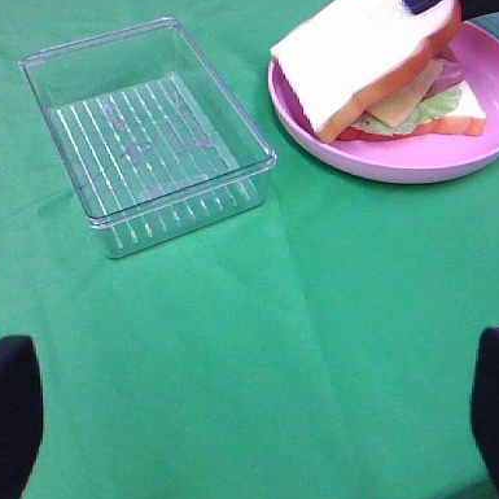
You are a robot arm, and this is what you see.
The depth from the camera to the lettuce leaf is 50.7 cm.
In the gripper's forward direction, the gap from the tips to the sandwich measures 36.8 cm.
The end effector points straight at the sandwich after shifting 8.9 cm to the right and 0.2 cm up.
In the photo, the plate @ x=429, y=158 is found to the right of the gripper.
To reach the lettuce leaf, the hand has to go right.
